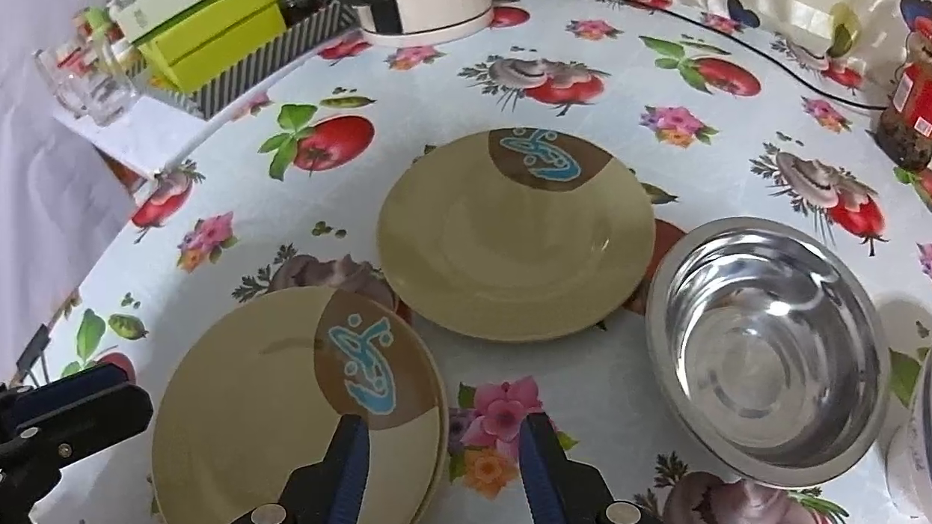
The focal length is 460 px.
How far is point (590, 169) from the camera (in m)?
0.25
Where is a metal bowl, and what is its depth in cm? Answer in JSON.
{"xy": [767, 343], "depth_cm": 19.1}
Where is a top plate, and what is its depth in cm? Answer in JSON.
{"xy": [509, 235], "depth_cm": 24.9}
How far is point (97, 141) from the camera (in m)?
0.48
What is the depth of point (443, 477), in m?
0.19
